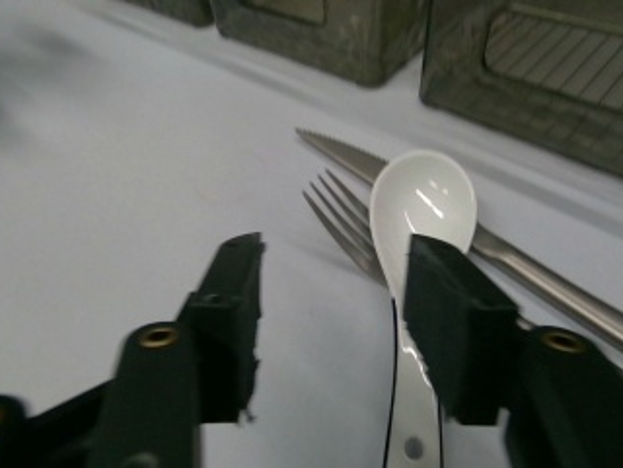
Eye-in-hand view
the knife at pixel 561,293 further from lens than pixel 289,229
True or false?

false

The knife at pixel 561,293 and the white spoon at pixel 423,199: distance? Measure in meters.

~0.060 meters

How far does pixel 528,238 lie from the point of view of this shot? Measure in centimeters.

~17.7 centimeters

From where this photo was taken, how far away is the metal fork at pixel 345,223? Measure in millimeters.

~193 millimeters

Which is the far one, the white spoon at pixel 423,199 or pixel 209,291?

the white spoon at pixel 423,199

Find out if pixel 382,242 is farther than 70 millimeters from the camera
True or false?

true

